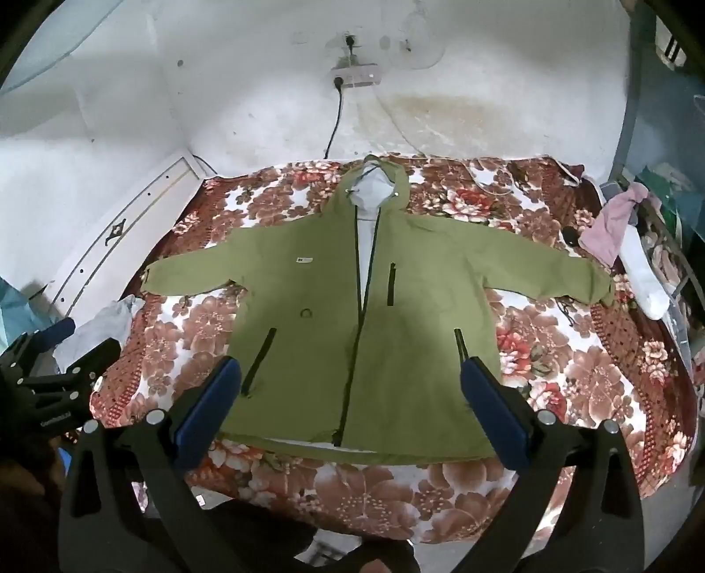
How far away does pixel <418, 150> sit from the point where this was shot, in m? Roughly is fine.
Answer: 1.00 meters
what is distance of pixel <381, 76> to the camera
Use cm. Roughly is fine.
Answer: 78 centimeters
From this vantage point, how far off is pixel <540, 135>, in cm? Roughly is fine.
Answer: 77 centimeters
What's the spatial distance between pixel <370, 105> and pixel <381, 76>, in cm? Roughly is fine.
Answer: 13 centimeters
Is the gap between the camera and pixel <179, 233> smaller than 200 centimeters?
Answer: Yes
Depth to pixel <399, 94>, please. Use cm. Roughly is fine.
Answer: 83 centimeters
